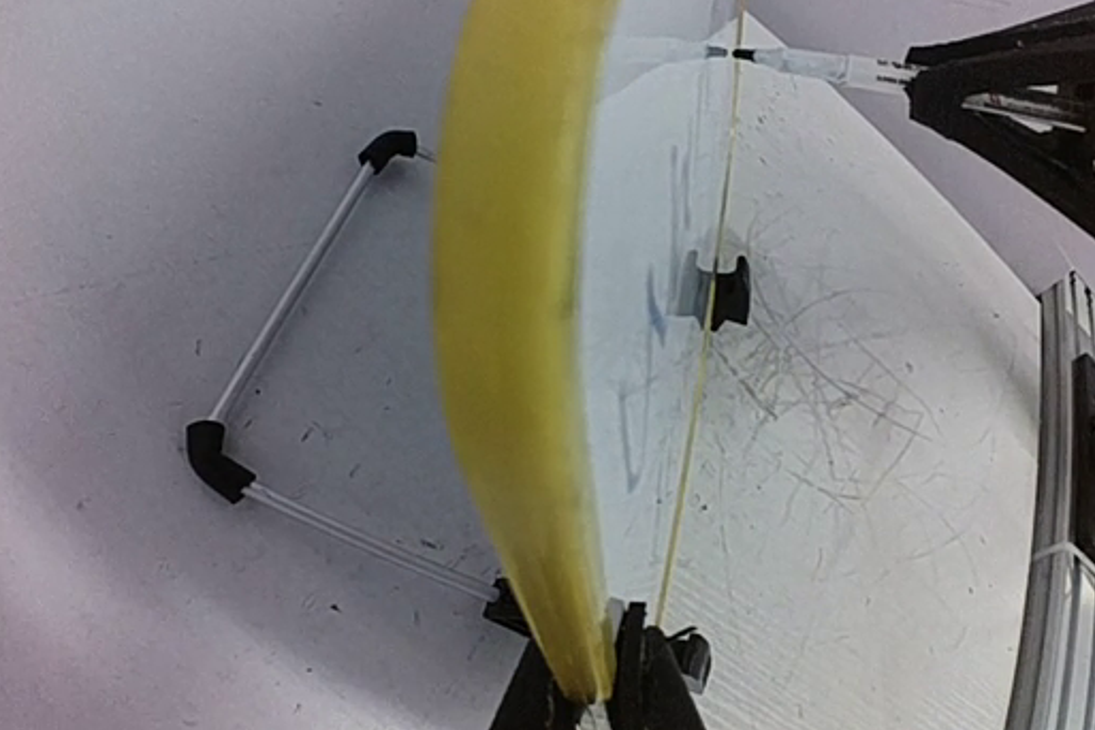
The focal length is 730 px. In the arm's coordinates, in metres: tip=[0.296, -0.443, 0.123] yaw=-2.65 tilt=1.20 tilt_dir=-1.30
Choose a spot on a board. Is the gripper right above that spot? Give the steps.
Board: pixel (547, 252)
Going straight down, the gripper lands at: (397, 708)
Gap right in the image ≈ -0.040 m, after correcting for the viewing angle (in raw pixels, the point is right of the landing spot)
Gap up in the image ≈ 0.006 m
Image right, in the arm's axes = (cos(yaw), sin(yaw)) = (cos(-2.65), sin(-2.65)) = (-0.882, -0.472)
Image up, in the arm's axes = (-sin(yaw), cos(yaw)) = (0.472, -0.882)
Move = gap right · image right + gap up · image up = -0.040 · (-0.882, -0.472) + 0.006 · (0.472, -0.882) = (0.038, 0.014) m
Goal = tip + move = (0.296, -0.443) + (0.038, 0.014) = (0.334, -0.429) m
Distance to move = √(0.038² + 0.014²) = 0.040 m
Lined up (within 0.02 m)? 0.040 ≥ 0.02, so no
